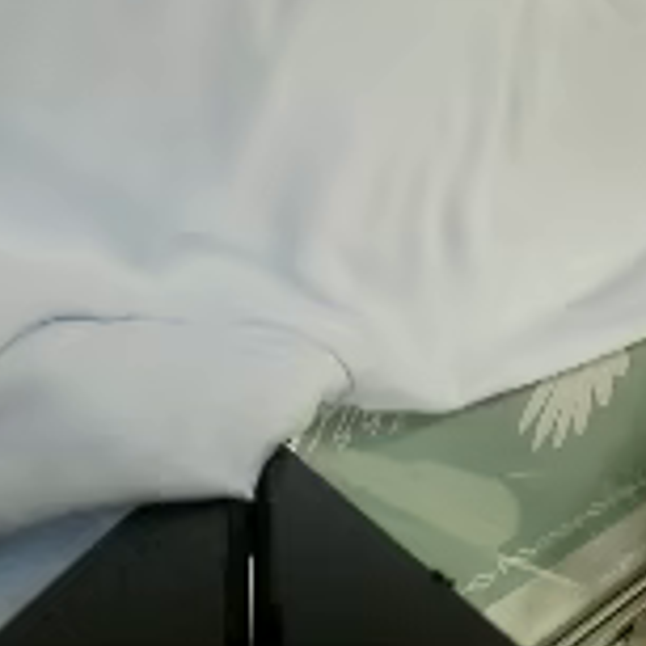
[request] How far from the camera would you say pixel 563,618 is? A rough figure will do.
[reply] 0.54 m
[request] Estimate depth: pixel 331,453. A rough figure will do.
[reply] 0.33 m
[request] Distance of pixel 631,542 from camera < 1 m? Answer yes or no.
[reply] yes
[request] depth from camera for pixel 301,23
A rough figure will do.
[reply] 0.25 m
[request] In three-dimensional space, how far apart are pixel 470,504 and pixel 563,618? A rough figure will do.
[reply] 0.16 m
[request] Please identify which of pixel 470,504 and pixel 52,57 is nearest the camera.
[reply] pixel 52,57
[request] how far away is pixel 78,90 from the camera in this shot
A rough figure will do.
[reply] 0.22 m
